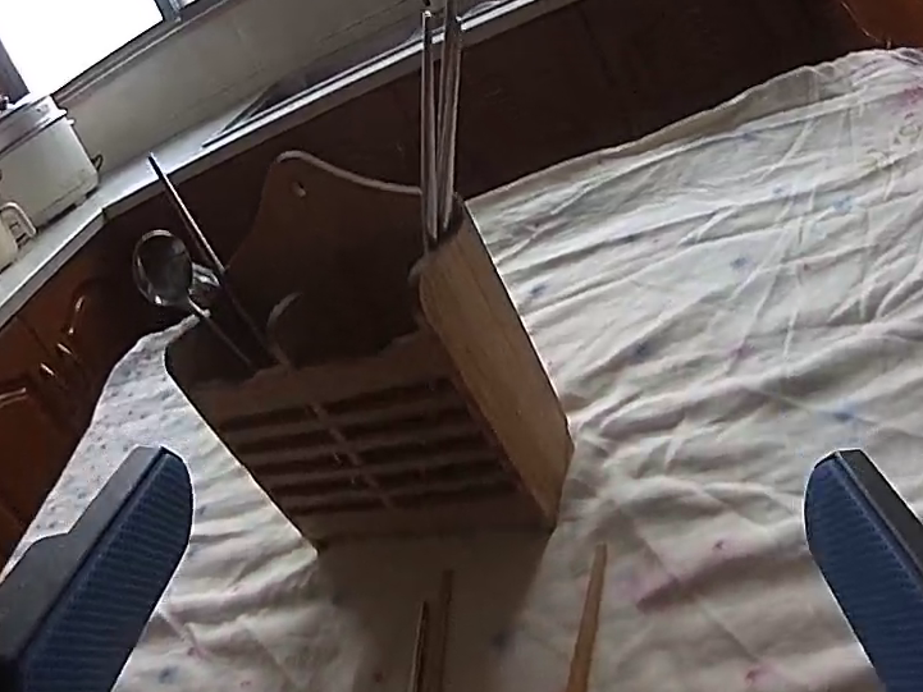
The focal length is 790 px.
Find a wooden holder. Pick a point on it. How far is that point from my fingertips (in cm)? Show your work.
Where the fingertips would meet: at (499, 447), depth ~ 12.9 cm
Wooden holder: at (409, 412), depth ~ 31.9 cm
Forward = object depth - fingertip depth = 31.9 - 12.9 = 19.0 cm
Right of the fingertips ~ -3.6 cm
Down from the fingertips ~ 3.9 cm
Total distance = sqrt(forward**2 + right**2 + down**2) = sqrt(19.0**2 + (-3.6)**2 + 3.9**2) = 19.7 cm
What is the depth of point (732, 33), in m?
1.260
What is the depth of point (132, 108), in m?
2.087
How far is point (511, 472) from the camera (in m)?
0.326
